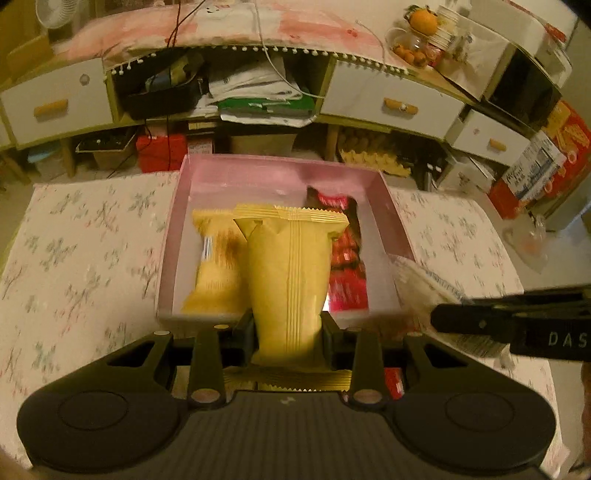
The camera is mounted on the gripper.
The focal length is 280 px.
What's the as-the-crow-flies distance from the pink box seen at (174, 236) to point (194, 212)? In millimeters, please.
33 mm.
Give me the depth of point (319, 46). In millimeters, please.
500 mm.
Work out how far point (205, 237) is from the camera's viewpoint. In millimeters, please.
237 mm.
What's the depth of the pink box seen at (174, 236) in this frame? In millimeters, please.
254 mm.
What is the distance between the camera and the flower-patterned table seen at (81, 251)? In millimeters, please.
245 mm.
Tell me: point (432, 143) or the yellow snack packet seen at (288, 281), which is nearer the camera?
The yellow snack packet seen at (288, 281).
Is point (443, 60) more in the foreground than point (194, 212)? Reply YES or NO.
NO.
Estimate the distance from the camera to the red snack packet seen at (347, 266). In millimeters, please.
287 mm.
